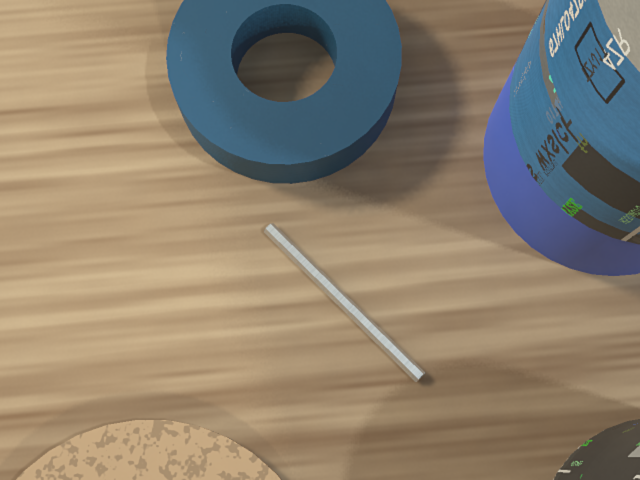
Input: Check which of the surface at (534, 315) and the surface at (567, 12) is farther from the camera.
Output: the surface at (534, 315)
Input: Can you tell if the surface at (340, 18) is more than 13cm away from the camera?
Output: yes
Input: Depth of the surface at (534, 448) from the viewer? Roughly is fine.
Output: 26cm
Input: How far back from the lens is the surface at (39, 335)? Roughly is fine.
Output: 26cm
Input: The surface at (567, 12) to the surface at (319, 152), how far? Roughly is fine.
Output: 9cm
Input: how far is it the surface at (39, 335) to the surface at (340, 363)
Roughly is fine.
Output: 9cm
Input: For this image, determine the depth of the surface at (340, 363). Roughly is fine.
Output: 26cm
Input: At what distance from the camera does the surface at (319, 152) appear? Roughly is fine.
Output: 26cm
